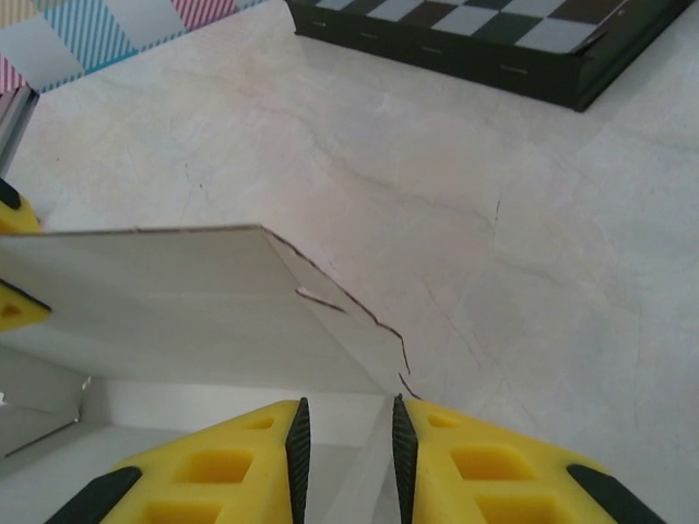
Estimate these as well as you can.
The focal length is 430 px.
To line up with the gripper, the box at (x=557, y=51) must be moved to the left in this image.
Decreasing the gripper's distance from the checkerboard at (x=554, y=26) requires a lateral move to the right.
